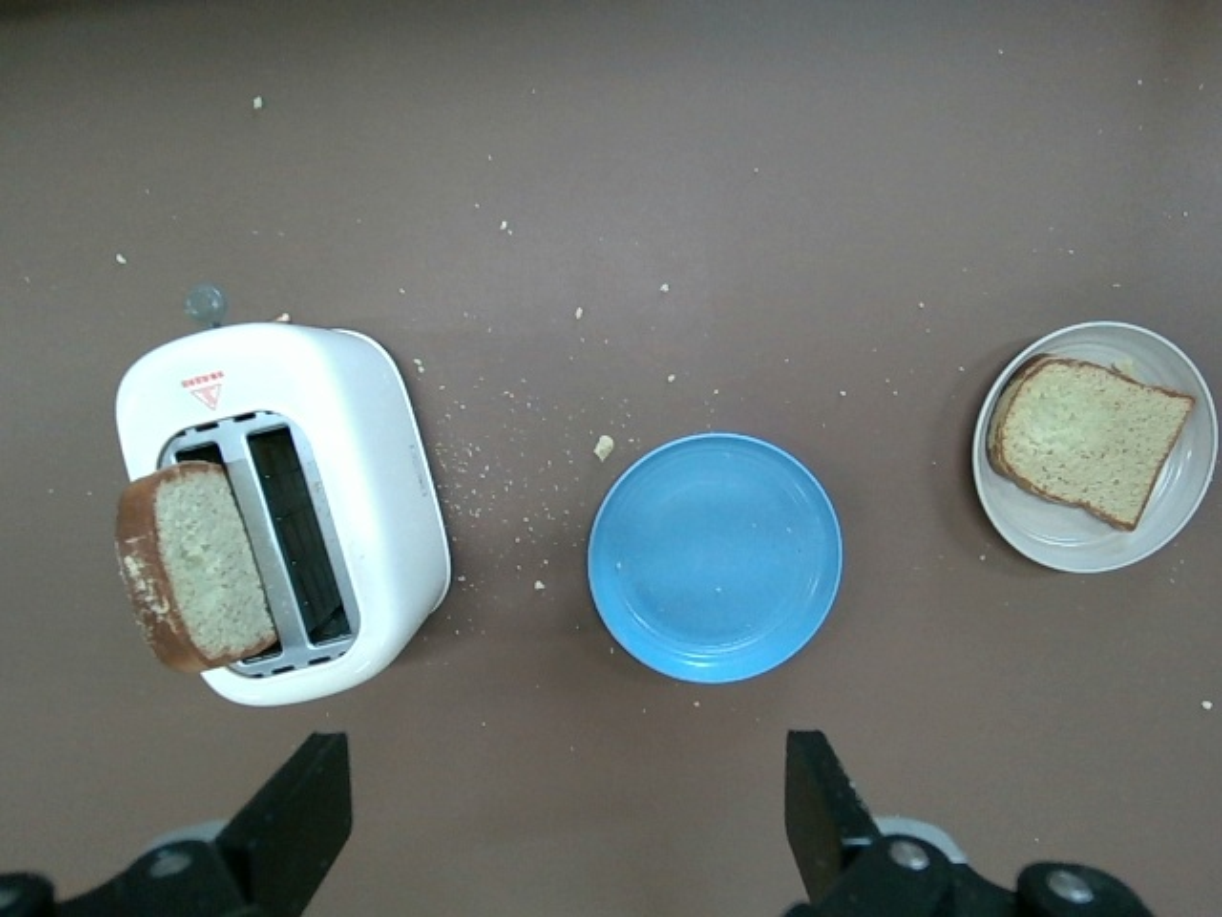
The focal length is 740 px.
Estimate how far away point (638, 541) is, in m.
0.58
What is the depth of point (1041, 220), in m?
0.57
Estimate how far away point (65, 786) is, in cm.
59.7
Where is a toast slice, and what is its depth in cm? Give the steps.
Location: (1083, 438)
Endpoints: (999, 398), (1163, 466)
Size in the image = sqrt((1163 - 999)**2 + (466 - 398)**2) = 178 px
Actual size ~ 14.0 cm
Distance = focal length * actual size / size in the image = 740 * 14.0 / 178 = 58.2 cm
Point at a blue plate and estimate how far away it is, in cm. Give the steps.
Location: (715, 539)
Endpoints: (589, 557), (841, 557)
Size in the image = 841 - 589 = 252 px
Actual size ~ 19.7 cm
Distance = focal length * actual size / size in the image = 740 * 19.7 / 252 = 57.8 cm
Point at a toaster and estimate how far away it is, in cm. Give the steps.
Location: (294, 405)
Endpoints: (231, 325), (352, 686)
Size in the image = sqrt((352 - 231)**2 + (686 - 325)**2) = 381 px
Actual size ~ 21.6 cm
Distance = focal length * actual size / size in the image = 740 * 21.6 / 381 = 42.0 cm
